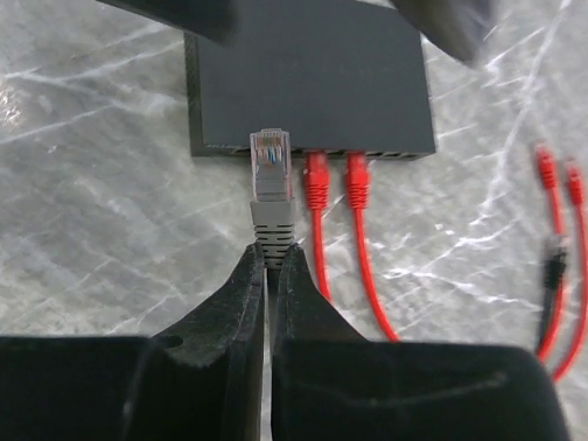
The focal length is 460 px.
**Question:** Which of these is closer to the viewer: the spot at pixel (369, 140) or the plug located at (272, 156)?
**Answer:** The plug located at (272, 156)

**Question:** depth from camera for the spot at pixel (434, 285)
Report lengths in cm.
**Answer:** 31.9 centimetres

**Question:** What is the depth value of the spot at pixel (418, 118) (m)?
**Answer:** 0.298 metres

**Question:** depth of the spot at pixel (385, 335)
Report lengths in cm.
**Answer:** 28.9 centimetres

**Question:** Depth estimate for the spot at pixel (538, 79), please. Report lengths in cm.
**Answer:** 40.4 centimetres

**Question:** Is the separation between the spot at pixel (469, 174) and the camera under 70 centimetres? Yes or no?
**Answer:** Yes

